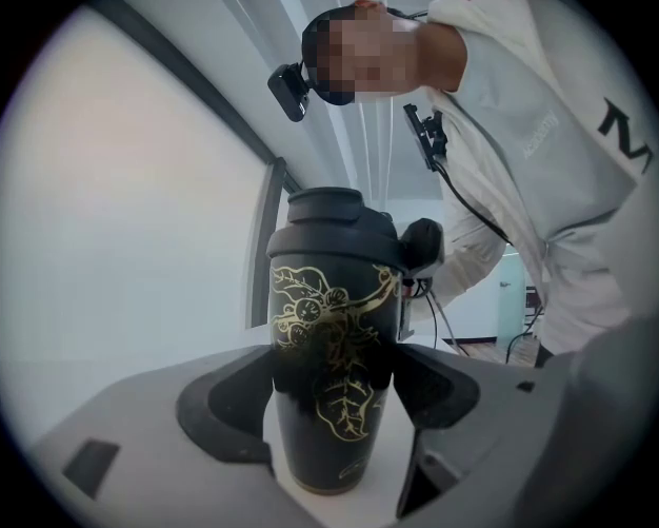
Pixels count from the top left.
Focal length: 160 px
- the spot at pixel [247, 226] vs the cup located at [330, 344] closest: cup located at [330, 344]
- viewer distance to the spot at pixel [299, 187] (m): 1.391
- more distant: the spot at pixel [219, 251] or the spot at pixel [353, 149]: spot at pixel [353, 149]
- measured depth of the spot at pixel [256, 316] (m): 0.851
